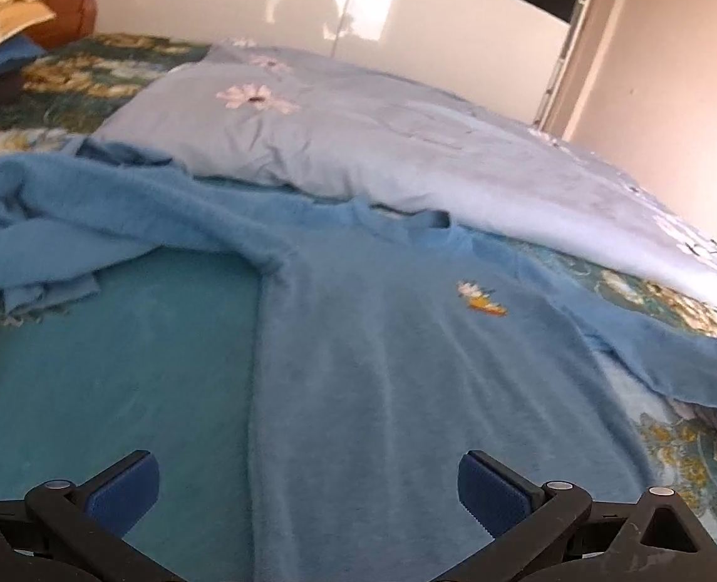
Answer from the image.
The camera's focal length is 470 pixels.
The estimated depth of the blue sweater seen at (x=410, y=397) from the camera is thirty-one centimetres.
The bed seen at (x=116, y=385) has a depth from the camera of twenty-four centimetres.
Of the spot at (x=595, y=169) and the spot at (x=419, y=171), the more distant from the viewpoint is the spot at (x=595, y=169).
From the lens, the spot at (x=689, y=275) is about seventy-three centimetres away.
